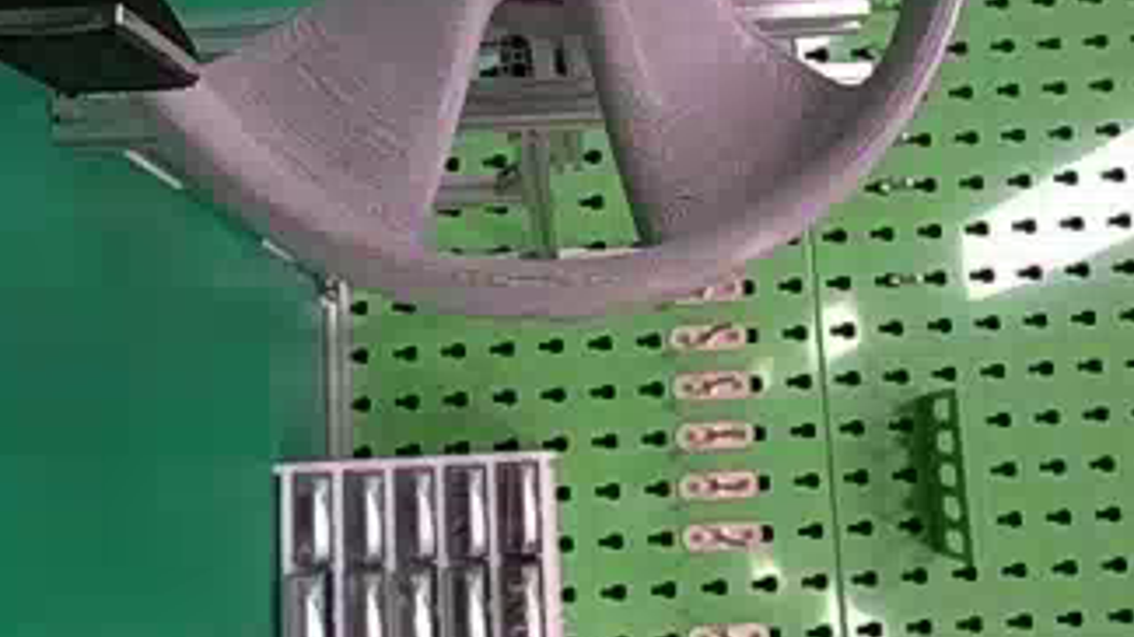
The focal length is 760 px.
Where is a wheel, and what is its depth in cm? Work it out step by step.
Position in the image: (309, 134)
Endpoints: (162, 134), (897, 134)
Size in pixels = 897 − 162 = 735 px
Physical size ≈ 22.0 cm
Distance = focal length × physical size ÷ size in pixels = 760 × 22.0 ÷ 735 = 22.7 cm
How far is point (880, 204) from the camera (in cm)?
78.5
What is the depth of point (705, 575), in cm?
74.7
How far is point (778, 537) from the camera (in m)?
0.75
